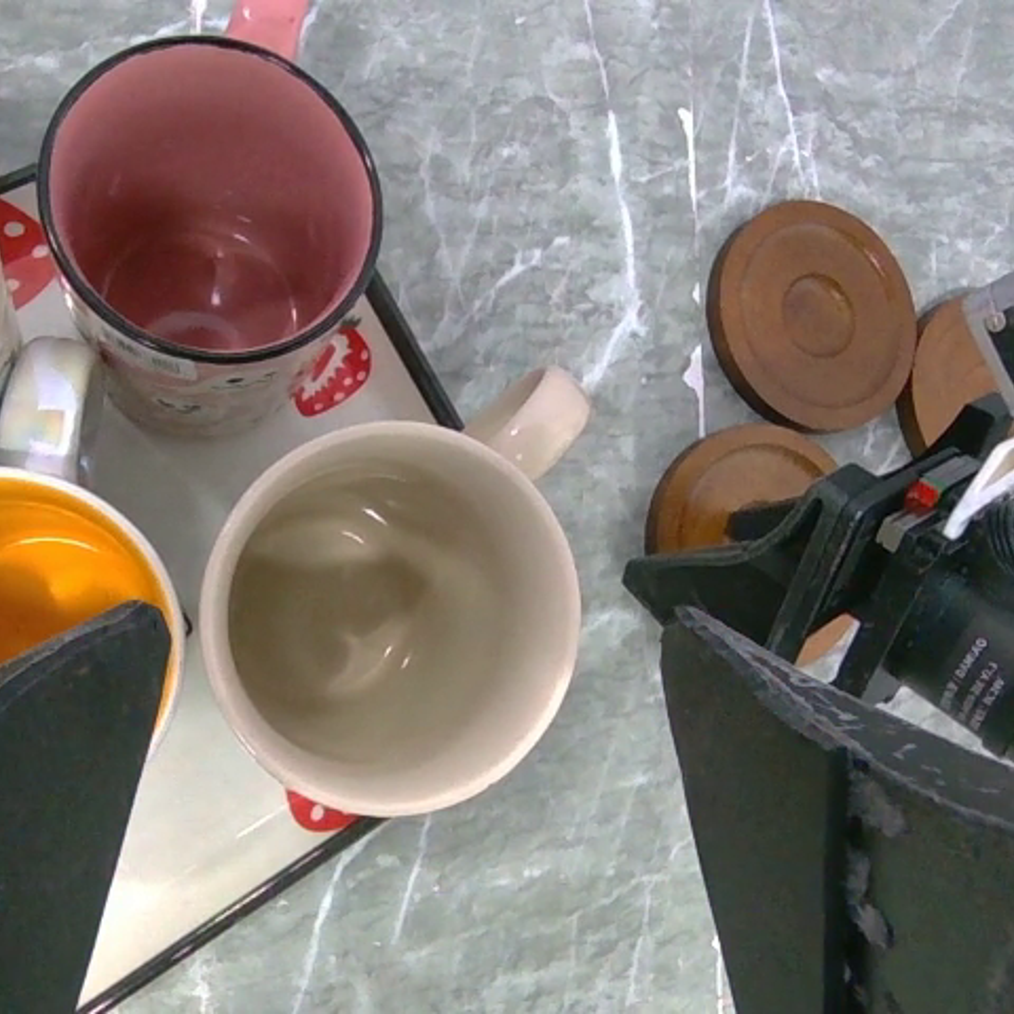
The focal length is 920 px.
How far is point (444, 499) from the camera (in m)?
0.258
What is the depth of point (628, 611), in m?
0.390
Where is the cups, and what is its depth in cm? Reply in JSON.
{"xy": [387, 613], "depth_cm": 34.1}
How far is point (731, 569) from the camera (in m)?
0.308
